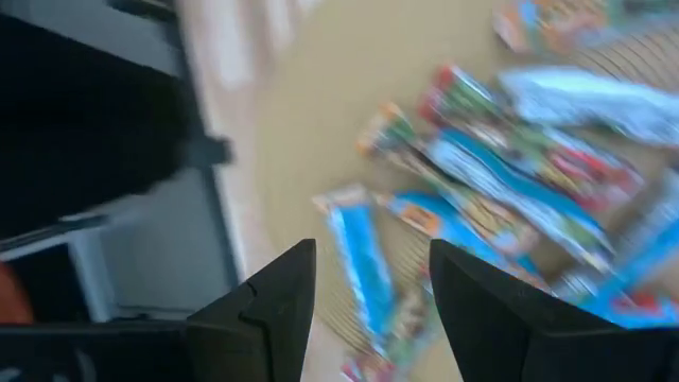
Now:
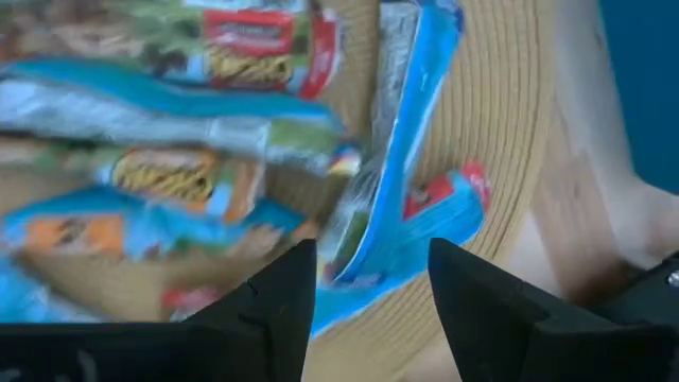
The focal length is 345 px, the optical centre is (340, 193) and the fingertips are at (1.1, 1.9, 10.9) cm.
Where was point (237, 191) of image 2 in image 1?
[517, 242]
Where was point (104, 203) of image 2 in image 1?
[441, 209]
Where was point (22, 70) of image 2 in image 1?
[453, 139]
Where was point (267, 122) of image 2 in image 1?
[557, 213]
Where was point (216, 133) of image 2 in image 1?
[529, 207]
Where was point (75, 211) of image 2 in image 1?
[425, 206]
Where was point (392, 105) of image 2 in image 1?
[646, 241]
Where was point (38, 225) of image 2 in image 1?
[409, 206]
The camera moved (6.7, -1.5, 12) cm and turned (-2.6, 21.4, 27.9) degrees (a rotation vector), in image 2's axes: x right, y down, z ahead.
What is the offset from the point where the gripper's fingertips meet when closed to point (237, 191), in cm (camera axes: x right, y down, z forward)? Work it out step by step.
Same point in image 1: (517, 242)
Lens distortion: small
With the camera's turn undone = (517, 242) rotated by (2.6, -21.4, -27.9) degrees = (377, 172)
Parallax in x = 377 - 237 = 140 px
Pixels from centre = 377 - 340 = 37 px
Depth = (focal length * move right - pixels from centre * move ahead) / parallax = (345 * 6.7 - 37 * 12) / 140 = (2311.5 - 444) / 140 = 1867.5 / 140 = 13.3 cm
Right of the camera = (x - centre x) * depth / focal length = (237 - 340) * 13.3 / 345 = -4.0 cm
Down from the camera = (y - centre y) * depth / focal length = (191 - 193) * 13.3 / 345 = -0.1 cm
From the fingertips = (right, down, depth) - fingertips = (-4.0, -0.1, 13.3) - (1.1, 1.9, 10.9) = (-5.1, -2.0, 2.4) cm
Would closing now pinch that exact spot? no
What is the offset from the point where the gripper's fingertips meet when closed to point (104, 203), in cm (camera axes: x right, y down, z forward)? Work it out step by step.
Same point in image 1: (441, 209)
Lens distortion: small
With the camera's turn undone = (441, 209) rotated by (2.6, -21.4, -27.9) degrees = (306, 177)
Parallax in x = 306 - 104 = 202 px
Pixels from centre = 306 - 340 = -34 px
Depth = (focal length * move right - pixels from centre * move ahead) / parallax = (345 * 6.7 - (-34) * 12) / 202 = (2311.5 - (-408)) / 202 = 2719.5 / 202 = 13.5 cm
Right of the camera ≈ -9.4 cm
Down from the camera ≈ 0.4 cm
From the fingertips = (right, down, depth) - fingertips = (-9.4, 0.4, 13.5) - (1.1, 1.9, 10.9) = (-10.5, -1.5, 2.6) cm
Would closing now pinch that exact spot? no
